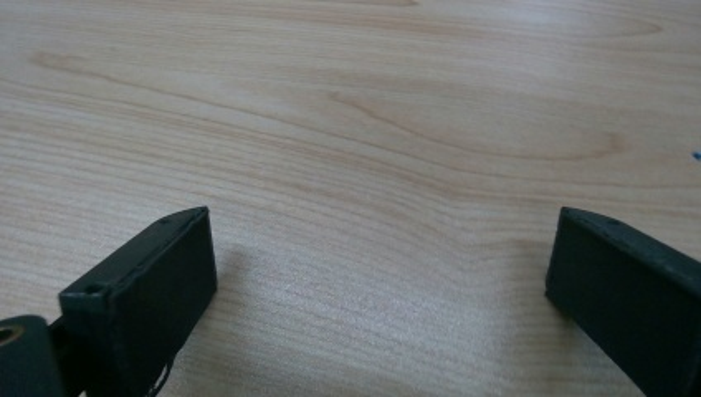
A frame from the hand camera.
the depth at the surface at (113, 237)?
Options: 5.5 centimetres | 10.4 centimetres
10.4 centimetres
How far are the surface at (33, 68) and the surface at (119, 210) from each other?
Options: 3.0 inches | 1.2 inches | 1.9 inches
3.0 inches
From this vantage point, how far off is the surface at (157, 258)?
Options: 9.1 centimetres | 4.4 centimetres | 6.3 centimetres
6.3 centimetres
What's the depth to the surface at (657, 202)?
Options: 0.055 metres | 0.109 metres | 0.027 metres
0.109 metres
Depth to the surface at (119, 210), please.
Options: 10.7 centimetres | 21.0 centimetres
10.7 centimetres
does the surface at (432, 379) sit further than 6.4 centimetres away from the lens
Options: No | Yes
Yes
